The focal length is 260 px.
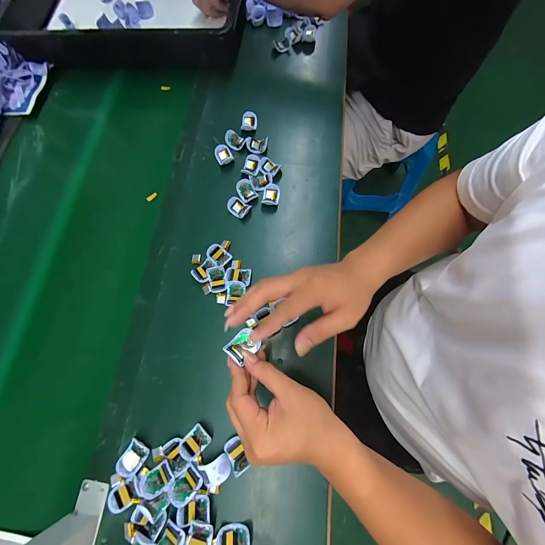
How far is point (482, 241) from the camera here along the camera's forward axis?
25.9cm

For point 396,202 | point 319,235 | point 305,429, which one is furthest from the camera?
point 396,202

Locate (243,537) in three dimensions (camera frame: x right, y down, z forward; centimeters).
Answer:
(-3.7, 33.2, 32.9)

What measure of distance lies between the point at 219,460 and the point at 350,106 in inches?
35.58

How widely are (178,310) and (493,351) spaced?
404 mm

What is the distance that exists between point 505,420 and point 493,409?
0.039ft

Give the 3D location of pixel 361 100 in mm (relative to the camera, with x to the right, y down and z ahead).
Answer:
(265, -513, 784)

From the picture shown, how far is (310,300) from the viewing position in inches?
10.76

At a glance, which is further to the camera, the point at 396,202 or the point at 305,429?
the point at 396,202

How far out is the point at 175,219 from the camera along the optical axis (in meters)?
0.49

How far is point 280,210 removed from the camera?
48.3 cm

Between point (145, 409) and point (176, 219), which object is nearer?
point (145, 409)

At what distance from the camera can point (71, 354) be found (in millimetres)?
561

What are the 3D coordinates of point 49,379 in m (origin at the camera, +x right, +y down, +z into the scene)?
(-0.438, 0.210, 0.515)

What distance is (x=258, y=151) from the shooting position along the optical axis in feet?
1.72

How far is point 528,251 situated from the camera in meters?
0.21

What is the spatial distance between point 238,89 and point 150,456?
737 mm

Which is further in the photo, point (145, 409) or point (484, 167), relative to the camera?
point (145, 409)

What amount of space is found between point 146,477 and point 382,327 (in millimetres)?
396

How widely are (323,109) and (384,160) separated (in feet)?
1.08

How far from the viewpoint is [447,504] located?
274mm

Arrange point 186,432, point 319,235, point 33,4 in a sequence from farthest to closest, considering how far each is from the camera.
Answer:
point 33,4 → point 319,235 → point 186,432

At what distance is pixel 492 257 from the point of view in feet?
0.79
